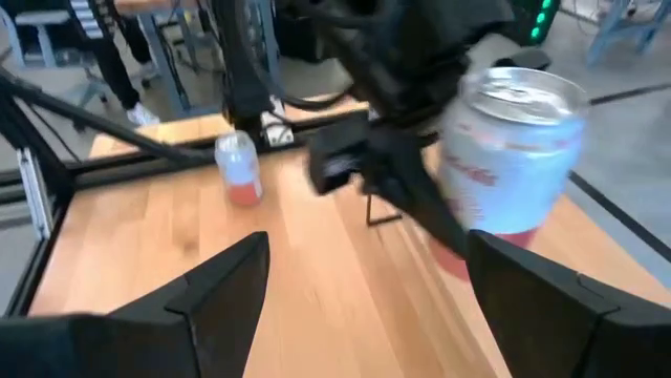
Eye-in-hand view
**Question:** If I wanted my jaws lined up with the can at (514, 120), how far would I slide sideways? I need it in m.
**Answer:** Right 0.072 metres

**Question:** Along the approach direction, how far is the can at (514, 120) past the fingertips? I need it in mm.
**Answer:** Approx. 61 millimetres

